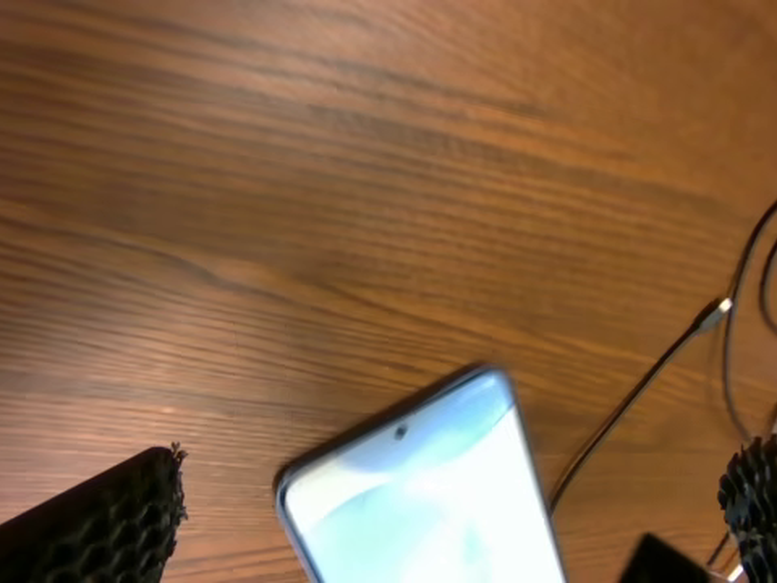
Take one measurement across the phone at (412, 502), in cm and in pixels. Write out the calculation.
Actual size: about 17.2 cm
Endpoints: (290, 536), (533, 469)
Size in the image = sqrt((533 - 290)^2 + (536 - 469)^2) = 252 px
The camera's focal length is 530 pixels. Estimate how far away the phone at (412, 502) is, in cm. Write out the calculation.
Distance from the camera = focal length * actual size / size in the image = 530 * 17.2 / 252 = 36.2 cm
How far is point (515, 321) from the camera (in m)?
0.327
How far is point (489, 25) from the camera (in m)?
0.253
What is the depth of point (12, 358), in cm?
22.5
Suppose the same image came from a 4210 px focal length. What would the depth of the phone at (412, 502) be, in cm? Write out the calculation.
Distance from the camera = focal length * actual size / size in the image = 4210 * 17.2 / 252 = 287.3 cm
